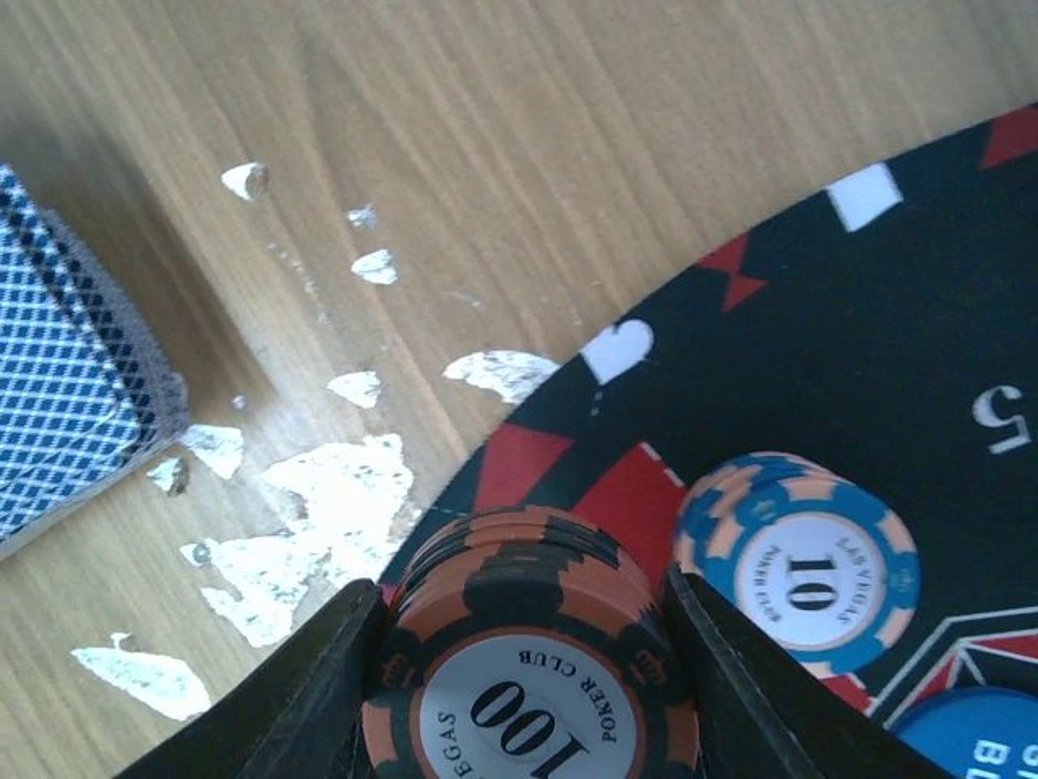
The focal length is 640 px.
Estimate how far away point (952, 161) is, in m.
0.12
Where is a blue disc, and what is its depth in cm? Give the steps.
Location: (816, 560)
Endpoints: (746, 498), (899, 634)
Span in pixels = √((899 - 746)² + (634 - 498)²) = 205 px
True span ≈ 4.0 cm
Depth = focal length × true span / span in pixels = 640 × 4.0 / 205 = 12.5 cm
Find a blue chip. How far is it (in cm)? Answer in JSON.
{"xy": [978, 731], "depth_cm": 13.4}
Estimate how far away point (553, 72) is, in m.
0.13
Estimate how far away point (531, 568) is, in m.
0.08
